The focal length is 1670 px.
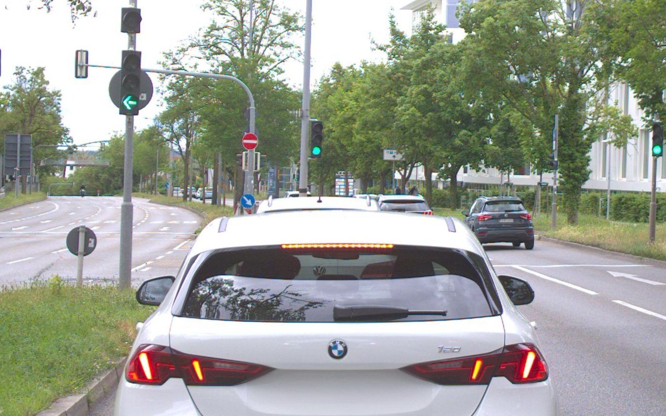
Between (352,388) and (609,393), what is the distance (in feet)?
25.2

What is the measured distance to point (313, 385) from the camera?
619cm

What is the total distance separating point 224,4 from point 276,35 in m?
4.00

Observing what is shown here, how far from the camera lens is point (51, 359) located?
12.8m

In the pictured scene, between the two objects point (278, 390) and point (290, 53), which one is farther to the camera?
point (290, 53)

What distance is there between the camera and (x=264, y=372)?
6.17 metres

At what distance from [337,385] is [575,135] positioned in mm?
59443

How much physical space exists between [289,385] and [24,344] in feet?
27.2

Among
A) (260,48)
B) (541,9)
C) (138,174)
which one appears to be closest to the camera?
(138,174)

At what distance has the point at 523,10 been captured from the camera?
63243mm

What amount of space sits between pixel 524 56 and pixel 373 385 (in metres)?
57.2

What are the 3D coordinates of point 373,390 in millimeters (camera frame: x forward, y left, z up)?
(6207, -151, -677)

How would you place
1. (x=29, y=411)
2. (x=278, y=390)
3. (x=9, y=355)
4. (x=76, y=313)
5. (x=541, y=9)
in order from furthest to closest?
(x=541, y=9), (x=76, y=313), (x=9, y=355), (x=29, y=411), (x=278, y=390)

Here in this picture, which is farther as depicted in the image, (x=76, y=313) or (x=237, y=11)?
(x=237, y=11)

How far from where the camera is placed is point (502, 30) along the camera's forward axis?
62.4 metres

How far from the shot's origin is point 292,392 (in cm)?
625

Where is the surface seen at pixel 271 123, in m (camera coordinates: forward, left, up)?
(63.98, 2.36, 3.23)

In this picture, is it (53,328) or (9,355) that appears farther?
(53,328)

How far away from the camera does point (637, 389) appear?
13.7 metres

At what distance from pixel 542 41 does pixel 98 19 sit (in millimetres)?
48392

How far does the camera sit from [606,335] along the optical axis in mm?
19147

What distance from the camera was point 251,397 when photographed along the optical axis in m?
6.22

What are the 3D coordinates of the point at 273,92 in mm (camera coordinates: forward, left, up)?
(65488, 2332, 4521)
